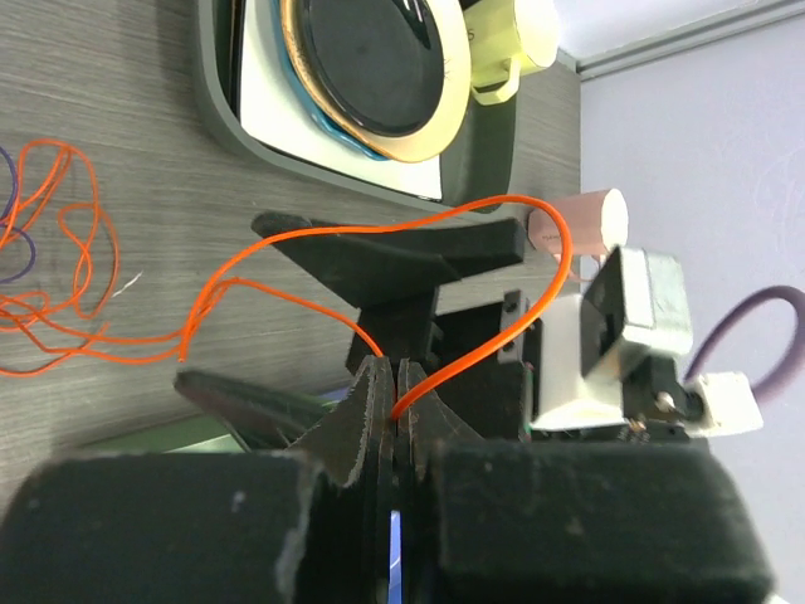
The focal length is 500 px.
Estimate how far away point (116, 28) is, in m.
0.318
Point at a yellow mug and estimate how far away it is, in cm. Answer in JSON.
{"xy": [512, 34], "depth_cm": 45.5}
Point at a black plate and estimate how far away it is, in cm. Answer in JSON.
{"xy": [372, 50], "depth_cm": 40.3}
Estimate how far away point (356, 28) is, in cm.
39.0
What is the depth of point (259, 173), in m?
0.394
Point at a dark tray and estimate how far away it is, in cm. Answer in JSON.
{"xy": [476, 162], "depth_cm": 56.4}
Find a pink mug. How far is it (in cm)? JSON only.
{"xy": [596, 217], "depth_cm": 59.7}
